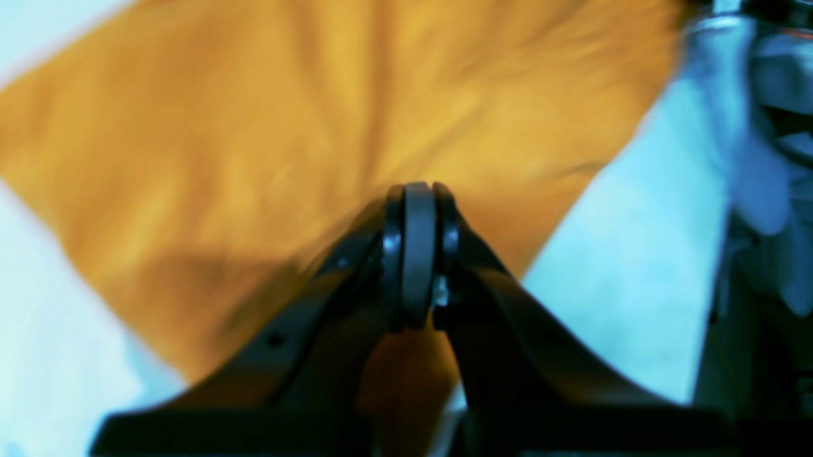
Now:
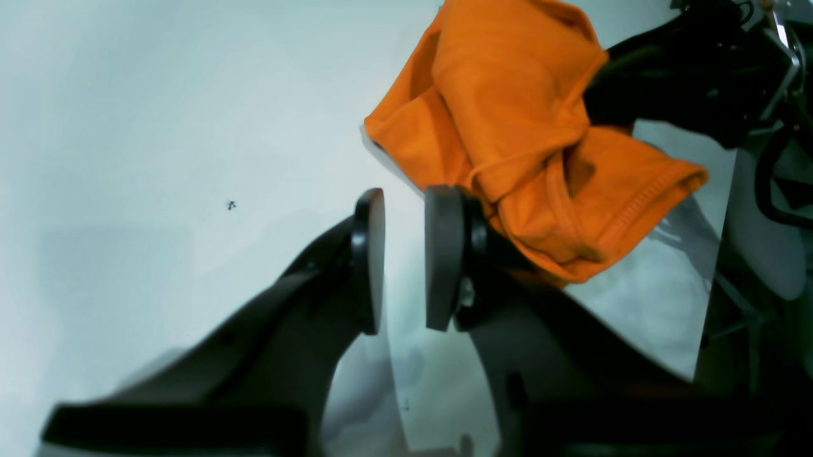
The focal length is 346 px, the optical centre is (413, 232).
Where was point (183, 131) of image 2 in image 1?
out of view
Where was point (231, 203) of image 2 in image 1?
out of view
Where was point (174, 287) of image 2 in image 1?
out of view
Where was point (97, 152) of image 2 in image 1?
out of view
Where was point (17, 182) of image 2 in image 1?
out of view
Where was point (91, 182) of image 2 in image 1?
out of view
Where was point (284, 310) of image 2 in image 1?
on the gripper
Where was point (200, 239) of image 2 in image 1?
out of view
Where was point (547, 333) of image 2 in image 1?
on the gripper
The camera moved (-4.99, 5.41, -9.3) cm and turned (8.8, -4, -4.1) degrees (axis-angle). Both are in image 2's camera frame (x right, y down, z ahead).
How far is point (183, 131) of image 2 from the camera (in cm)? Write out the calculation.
In image 1: out of view, so can't triangulate
Depth ≈ 13.9 cm
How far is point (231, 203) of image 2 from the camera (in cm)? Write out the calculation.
In image 1: out of view, so can't triangulate
Depth ≈ 13.9 cm
